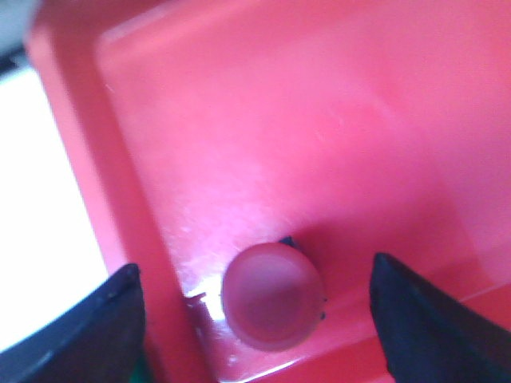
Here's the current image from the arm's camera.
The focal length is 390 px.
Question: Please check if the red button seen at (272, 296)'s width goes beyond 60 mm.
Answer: No.

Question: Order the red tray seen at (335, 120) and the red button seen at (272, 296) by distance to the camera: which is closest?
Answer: red button

